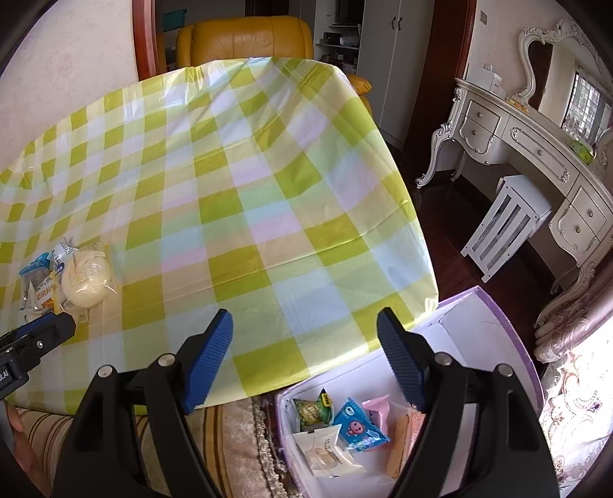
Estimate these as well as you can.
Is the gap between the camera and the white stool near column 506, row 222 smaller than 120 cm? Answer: yep
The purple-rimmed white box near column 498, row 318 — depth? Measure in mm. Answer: 240 mm
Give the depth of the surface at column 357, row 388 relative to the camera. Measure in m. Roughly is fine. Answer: 0.28 m
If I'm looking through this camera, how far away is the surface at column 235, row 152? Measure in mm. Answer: 355 mm
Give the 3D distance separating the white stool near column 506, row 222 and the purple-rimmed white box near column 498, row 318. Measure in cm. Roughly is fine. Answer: 86 cm
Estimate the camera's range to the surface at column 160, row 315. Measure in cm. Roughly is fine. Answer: 20 cm
